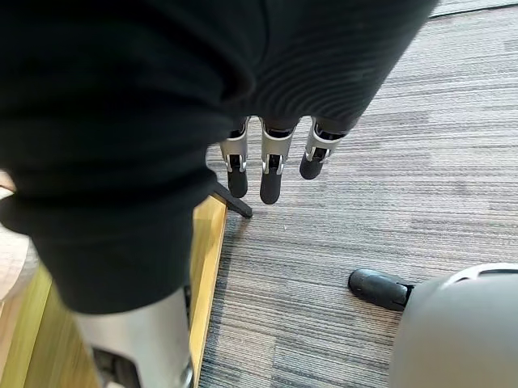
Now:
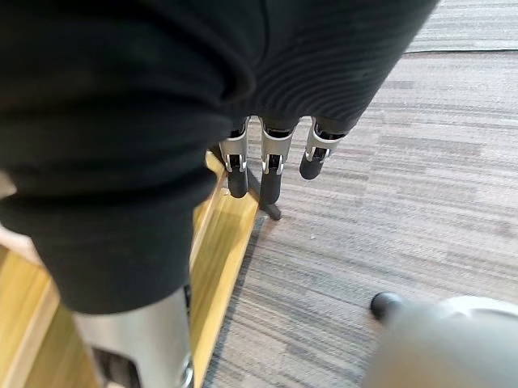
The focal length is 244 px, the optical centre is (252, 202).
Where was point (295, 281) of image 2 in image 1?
[275, 274]
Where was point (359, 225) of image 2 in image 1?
[327, 208]
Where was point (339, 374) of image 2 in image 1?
[329, 356]
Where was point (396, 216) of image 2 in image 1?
[359, 193]
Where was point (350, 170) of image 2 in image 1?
hidden
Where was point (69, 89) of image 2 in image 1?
on the gripper
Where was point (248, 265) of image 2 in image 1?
[229, 266]
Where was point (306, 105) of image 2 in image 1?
on the gripper
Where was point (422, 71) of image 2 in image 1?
hidden
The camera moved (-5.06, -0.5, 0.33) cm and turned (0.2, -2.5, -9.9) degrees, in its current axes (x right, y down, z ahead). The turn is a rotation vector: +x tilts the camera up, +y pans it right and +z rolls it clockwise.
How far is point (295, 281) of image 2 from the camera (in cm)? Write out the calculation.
Match in image 1: (275, 274)
Lens distortion: small
Without the rotation = (275, 274) rotated by (-0.2, 2.5, 9.9) degrees = (273, 279)
Parallax in x = 273 - 295 = -22 px
Pixels from centre = 273 - 252 = 21 px
Depth = (focal length × move right - pixels from centre × move ahead) / parallax = (244 × (-5.06) - 21 × 0.33) / (-22) = (-1234.64 - 6.93) / (-22) = -1241.57 / (-22) = 56.4 cm
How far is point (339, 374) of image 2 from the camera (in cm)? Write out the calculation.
Match in image 1: (329, 356)
Lens distortion: small
Without the rotation = (329, 356) rotated by (-0.2, 2.5, 9.9) degrees = (313, 371)
Parallax in x = 313 - 339 = -26 px
Pixels from centre = 313 - 252 = 61 px
Depth = (focal length × move right - pixels from centre × move ahead) / parallax = (244 × (-5.06) - 61 × 0.33) / (-26) = (-1234.64 - 20.13) / (-26) = -1254.77 / (-26) = 48.3 cm
